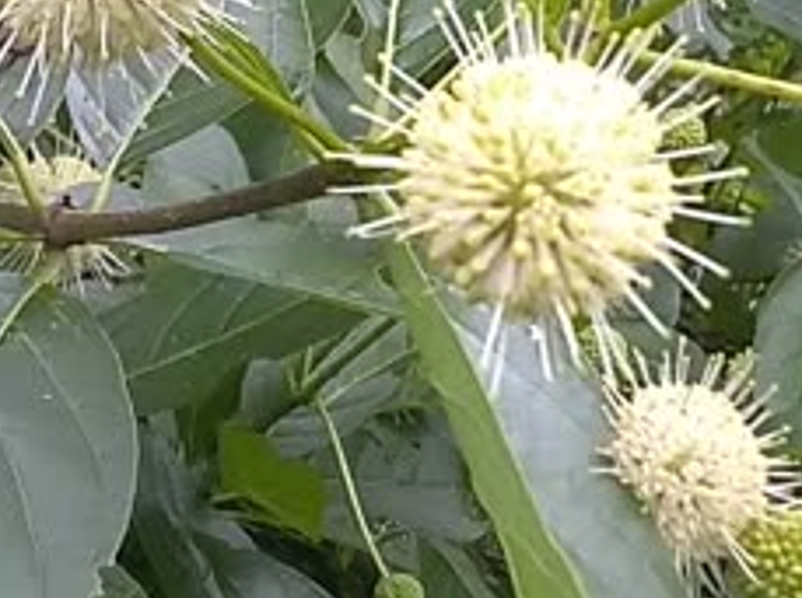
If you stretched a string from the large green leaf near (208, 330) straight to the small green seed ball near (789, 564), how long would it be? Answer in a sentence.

The large green leaf near (208, 330) and the small green seed ball near (789, 564) sit about 7.4 centimetres from each other.

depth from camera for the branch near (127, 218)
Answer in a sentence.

The camera is separated from the branch near (127, 218) by 34.6 centimetres.

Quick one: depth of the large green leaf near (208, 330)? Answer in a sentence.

The depth of the large green leaf near (208, 330) is 39.6 centimetres.

